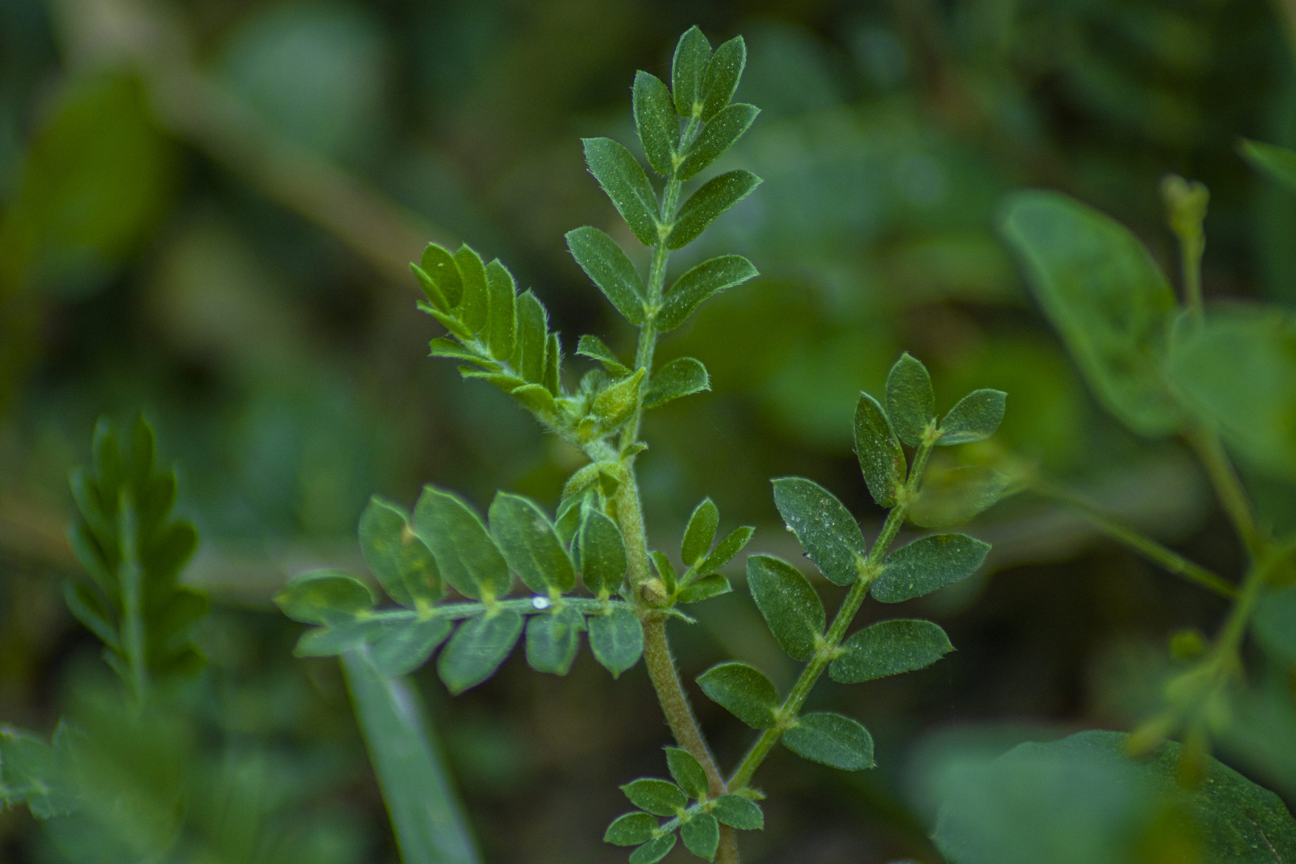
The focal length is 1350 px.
Q1. Tell me how long the green leaflet near (1100,302) is, end to end.
A1. close to 1 inch

Q2. Report the depth value at the green leaflet near (1100,302).
A2. The green leaflet near (1100,302) sits about 5 inches away.

Q3. check: width of the green leaflet near (1100,302) < 0.8 inches?
A3. yes

Q4. What's the end-to-end length of the green stem near (836,626)?
A4. Maybe 1 inch.

